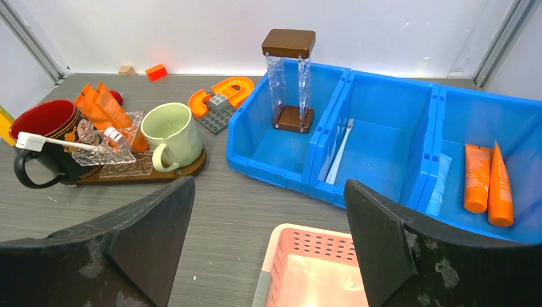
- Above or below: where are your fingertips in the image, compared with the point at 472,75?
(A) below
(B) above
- A
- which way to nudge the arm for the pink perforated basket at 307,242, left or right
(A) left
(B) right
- B
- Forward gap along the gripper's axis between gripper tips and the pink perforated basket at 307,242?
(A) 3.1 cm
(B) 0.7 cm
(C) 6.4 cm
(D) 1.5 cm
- C
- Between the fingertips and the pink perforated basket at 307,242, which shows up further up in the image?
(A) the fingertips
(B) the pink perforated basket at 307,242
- A
